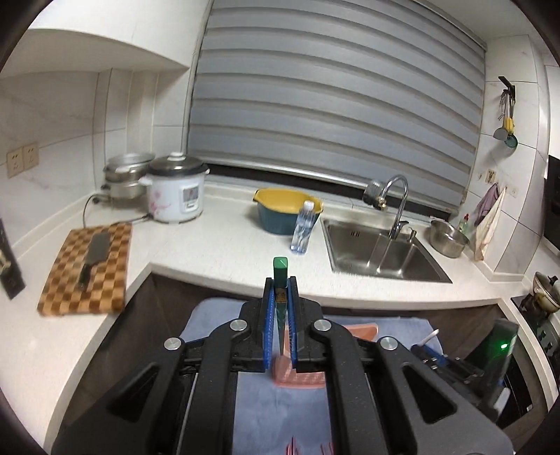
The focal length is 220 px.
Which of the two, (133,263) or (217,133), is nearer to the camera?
(133,263)

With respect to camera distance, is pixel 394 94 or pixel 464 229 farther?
pixel 464 229

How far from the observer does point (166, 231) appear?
2.340 feet

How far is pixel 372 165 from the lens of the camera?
1.011 meters

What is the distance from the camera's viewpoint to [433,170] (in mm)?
981

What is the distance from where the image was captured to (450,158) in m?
0.932

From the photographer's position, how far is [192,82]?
2.762 feet

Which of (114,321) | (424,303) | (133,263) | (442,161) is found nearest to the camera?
(114,321)

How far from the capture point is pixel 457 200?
3.407ft

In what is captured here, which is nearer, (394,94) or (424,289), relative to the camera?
(424,289)

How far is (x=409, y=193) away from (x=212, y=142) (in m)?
1.101

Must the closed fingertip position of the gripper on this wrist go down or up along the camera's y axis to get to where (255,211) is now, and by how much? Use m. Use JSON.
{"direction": "up", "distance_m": 0.109}

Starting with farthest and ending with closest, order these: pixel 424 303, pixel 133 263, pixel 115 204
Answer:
pixel 115 204, pixel 424 303, pixel 133 263

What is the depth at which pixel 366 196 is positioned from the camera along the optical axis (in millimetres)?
837

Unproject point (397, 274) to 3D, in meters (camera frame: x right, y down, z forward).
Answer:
(0.643, 0.259, 1.041)

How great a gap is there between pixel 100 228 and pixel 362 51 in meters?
1.383

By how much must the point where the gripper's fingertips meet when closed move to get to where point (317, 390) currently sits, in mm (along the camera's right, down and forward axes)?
(80, 312, 225)

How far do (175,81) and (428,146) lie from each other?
1391 mm

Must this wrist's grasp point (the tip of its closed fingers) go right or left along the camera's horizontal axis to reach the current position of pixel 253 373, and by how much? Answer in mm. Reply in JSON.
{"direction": "left", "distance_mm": 57}

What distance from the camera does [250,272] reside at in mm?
610

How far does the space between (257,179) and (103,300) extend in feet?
3.026

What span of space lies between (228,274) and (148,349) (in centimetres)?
42.6

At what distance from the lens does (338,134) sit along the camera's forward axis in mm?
954

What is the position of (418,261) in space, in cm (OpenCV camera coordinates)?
(70.5, 17.7, 92.5)

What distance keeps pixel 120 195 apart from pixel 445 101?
1704 millimetres

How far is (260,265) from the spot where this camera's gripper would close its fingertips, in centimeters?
53.0

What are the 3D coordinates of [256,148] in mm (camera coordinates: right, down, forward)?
(-118, -388, 1007)
